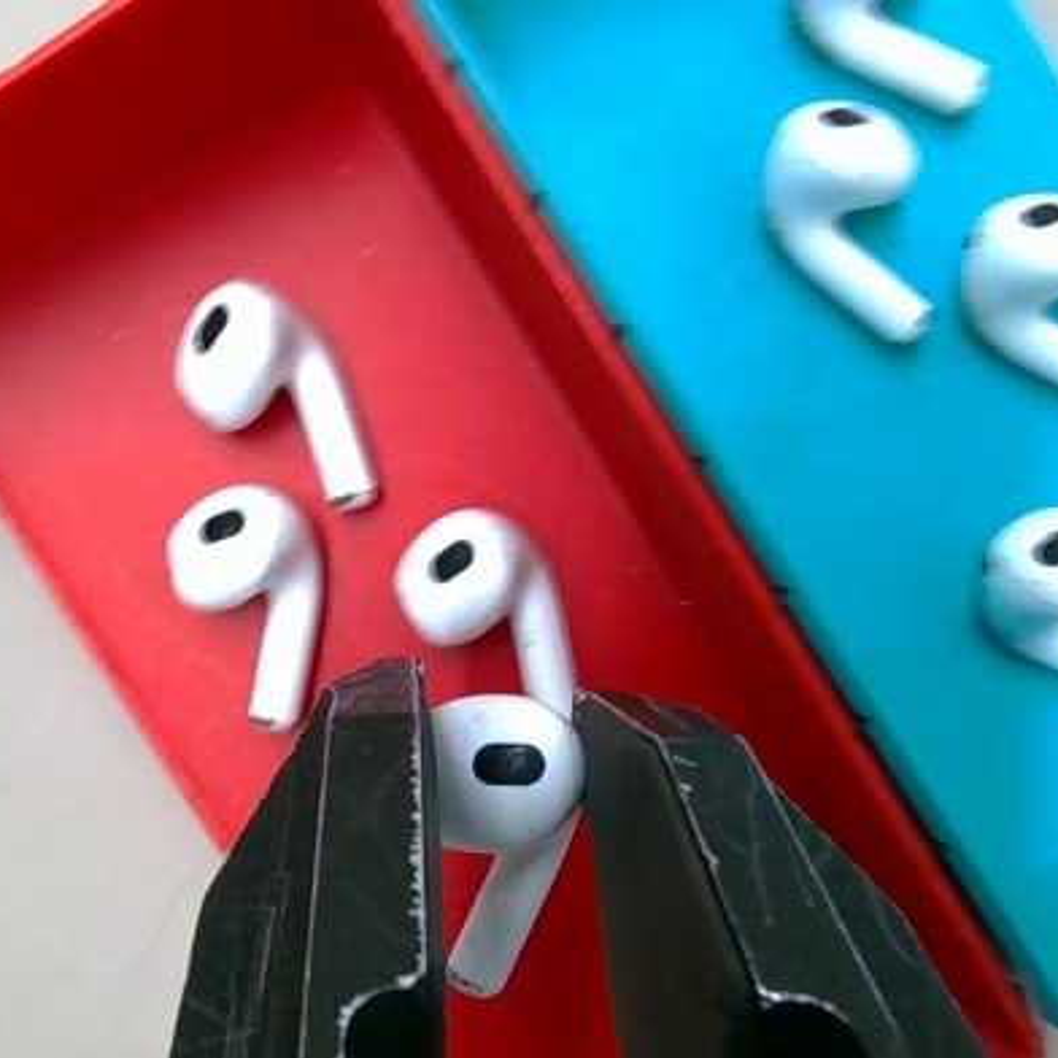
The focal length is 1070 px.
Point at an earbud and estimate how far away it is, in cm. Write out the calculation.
Location: (246, 349)
Endpoints: (194, 310), (377, 493)
Apparent size = sqrt((377 - 194)^2 + (493 - 310)^2) = 259 px
True size: about 3.0 cm
Distance from the camera = focal length * true size / apparent size = 1070 * 3.0 / 259 = 12.4 cm
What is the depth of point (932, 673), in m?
0.133
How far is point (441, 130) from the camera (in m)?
0.111
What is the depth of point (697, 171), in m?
0.133
